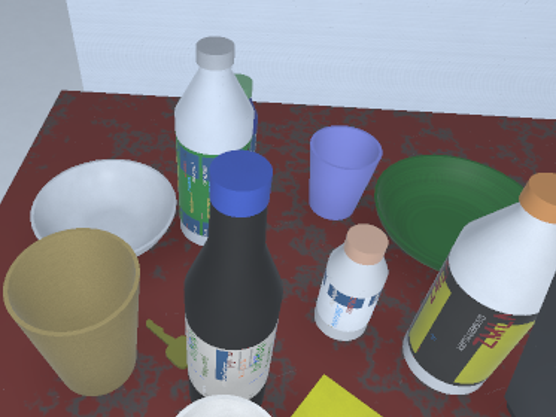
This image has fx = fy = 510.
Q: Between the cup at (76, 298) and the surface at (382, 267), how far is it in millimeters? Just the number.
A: 241
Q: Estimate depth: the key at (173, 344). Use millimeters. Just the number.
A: 420
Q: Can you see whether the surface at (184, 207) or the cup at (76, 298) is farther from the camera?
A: surface at (184, 207)
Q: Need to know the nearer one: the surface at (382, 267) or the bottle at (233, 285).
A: bottle at (233, 285)
